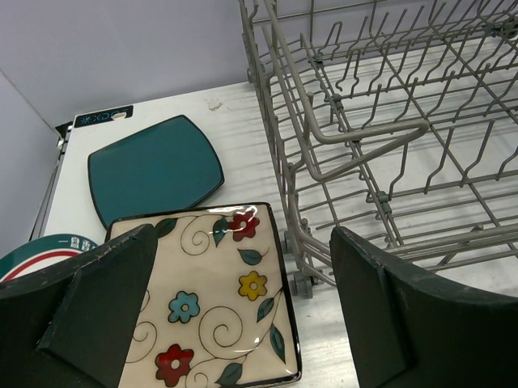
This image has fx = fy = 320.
Looking down the gripper's axis, the fingertips are behind the cream floral square plate at pixel <216, 322> by 0.028 m.
The gap from the gripper tips to the teal square plate at pixel <163, 169> is around 0.347 m.
With the gripper as reference, the cream floral square plate at pixel <216, 322> sits to the left.
